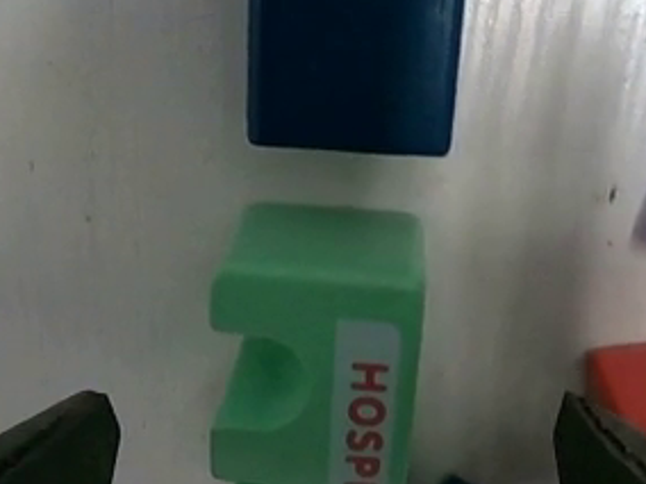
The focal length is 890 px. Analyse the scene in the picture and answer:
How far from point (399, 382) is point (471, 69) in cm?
5.0

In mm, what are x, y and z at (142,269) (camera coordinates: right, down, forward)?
(-31, 5, 154)

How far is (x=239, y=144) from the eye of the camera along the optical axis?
0.146 metres

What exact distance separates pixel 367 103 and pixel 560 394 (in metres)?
0.066

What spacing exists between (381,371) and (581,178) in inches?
1.89

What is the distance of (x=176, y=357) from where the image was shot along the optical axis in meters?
0.160

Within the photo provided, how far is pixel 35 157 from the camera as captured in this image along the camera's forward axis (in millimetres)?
149

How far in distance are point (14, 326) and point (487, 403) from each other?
85 mm

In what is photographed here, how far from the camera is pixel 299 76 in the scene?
0.417 ft

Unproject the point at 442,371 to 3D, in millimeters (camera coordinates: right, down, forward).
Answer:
(21, 23, 157)

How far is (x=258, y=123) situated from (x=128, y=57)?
27mm

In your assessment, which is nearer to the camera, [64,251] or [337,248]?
[337,248]

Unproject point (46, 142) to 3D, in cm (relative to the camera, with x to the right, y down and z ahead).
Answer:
(-4.4, -1.6, 14.8)

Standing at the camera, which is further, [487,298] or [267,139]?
[487,298]

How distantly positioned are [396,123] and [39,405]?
8.6 cm

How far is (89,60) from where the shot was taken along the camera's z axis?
0.143m

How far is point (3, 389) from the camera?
0.539 ft

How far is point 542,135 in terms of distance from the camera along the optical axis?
5.58 inches

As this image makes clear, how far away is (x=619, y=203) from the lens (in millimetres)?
144

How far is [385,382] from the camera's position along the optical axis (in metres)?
0.125
